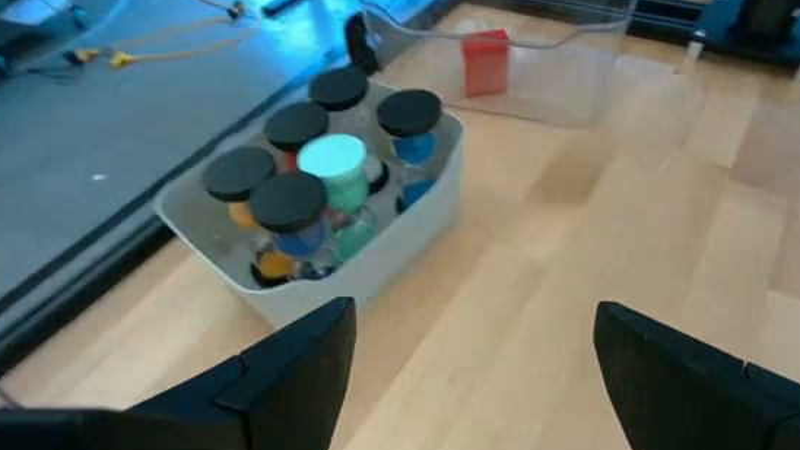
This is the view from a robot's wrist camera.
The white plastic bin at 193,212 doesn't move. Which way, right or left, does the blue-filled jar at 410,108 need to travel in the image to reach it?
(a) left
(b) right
(a)

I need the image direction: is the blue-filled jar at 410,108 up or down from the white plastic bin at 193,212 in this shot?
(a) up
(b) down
(a)

